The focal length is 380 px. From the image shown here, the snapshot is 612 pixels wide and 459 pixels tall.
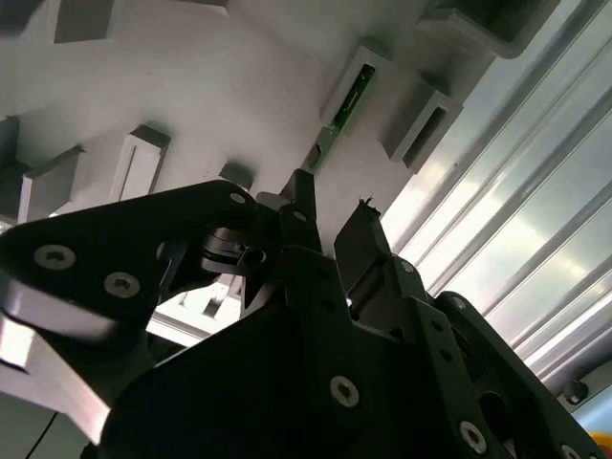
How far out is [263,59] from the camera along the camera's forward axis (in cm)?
17.3

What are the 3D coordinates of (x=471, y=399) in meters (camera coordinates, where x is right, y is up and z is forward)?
(0.033, -0.034, 0.074)

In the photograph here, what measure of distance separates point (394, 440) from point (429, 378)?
1.5 cm

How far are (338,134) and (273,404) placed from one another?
13.1cm

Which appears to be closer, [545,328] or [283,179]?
[283,179]

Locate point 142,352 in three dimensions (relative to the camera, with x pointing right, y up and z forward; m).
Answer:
(-0.029, -0.022, 0.068)

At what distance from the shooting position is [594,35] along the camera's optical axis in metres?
0.17

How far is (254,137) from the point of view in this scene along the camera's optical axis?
0.628 ft

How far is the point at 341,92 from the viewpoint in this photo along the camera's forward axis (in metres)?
0.16

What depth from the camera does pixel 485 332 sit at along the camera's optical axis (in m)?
0.11

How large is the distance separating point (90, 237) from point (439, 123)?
14.2cm

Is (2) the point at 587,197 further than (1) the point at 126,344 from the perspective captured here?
Yes

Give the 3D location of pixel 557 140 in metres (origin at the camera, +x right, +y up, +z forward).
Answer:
(0.131, 0.045, 0.194)

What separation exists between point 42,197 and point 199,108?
0.09 metres

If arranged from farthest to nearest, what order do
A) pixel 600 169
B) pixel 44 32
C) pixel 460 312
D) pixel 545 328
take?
pixel 545 328
pixel 600 169
pixel 44 32
pixel 460 312

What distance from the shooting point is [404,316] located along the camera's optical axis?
0.10 metres

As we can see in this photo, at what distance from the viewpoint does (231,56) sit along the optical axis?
0.568ft

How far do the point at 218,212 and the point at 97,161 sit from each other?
138 millimetres

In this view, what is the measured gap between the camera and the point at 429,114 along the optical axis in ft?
0.53

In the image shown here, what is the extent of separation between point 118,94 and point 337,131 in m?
0.11

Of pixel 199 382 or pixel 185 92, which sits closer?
pixel 199 382

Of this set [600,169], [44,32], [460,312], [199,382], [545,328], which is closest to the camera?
[199,382]

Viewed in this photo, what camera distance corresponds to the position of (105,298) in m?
0.06
